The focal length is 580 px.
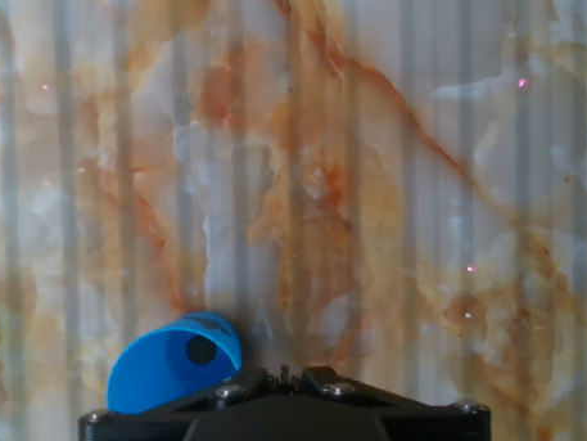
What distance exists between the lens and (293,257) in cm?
40.8

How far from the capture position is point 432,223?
409 mm

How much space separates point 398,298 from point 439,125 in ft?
0.411

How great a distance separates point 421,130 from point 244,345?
19.6 cm

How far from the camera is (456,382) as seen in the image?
415 millimetres

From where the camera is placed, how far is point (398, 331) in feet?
1.352

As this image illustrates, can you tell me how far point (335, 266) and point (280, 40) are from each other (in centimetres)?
16.2

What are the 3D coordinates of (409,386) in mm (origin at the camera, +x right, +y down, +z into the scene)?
(82, 118, 414)

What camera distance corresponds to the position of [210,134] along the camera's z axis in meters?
0.403

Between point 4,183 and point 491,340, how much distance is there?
358 mm

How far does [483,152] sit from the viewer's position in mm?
407

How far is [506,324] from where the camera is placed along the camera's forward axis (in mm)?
413

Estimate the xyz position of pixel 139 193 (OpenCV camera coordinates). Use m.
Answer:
(-0.107, -0.019, 0.405)

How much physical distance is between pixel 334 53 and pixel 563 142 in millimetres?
172

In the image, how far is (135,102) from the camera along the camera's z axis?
0.402 metres

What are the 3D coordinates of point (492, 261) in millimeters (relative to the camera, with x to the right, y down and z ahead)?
(141, 29, 411)

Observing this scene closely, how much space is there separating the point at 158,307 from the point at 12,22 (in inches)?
8.63

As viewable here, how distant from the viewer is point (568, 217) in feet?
1.346
